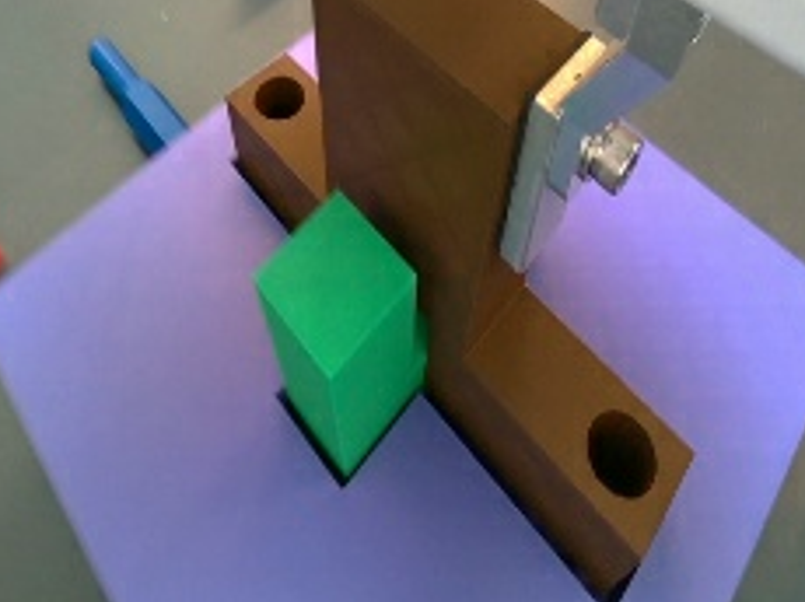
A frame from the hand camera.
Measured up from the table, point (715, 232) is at 5.2 centimetres.
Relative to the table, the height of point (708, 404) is 5.3 centimetres.
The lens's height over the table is 22.4 centimetres.
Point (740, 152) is 0.0 centimetres above the table.
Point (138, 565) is 5.4 centimetres above the table.
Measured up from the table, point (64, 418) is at 5.4 centimetres.
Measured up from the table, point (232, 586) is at 5.4 centimetres.
